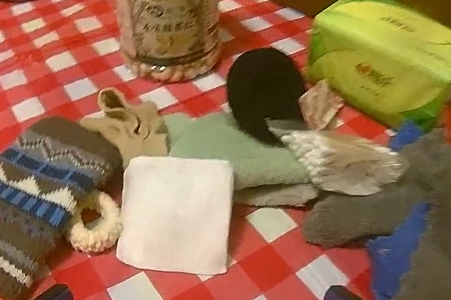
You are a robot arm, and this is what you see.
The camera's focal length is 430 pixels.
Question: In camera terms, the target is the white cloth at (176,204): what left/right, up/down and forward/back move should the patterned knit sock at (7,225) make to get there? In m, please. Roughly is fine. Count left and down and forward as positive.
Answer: (-0.11, -0.01, +0.01)

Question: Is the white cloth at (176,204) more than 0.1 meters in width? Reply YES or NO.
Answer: NO

